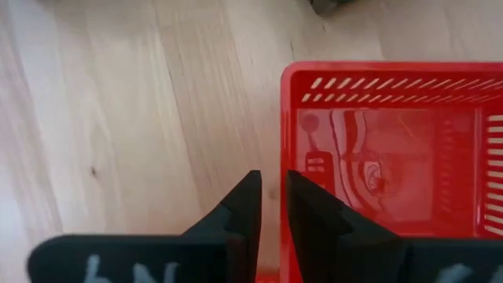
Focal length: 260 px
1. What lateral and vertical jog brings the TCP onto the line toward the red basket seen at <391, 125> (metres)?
To center the red basket seen at <391, 125> on the tool axis, the gripper moves 0.081 m to the right and 0.008 m up.
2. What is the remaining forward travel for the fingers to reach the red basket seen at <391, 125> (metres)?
Counting only the direction the gripper points, the red basket seen at <391, 125> is ahead of the jaw tips by 0.063 m.
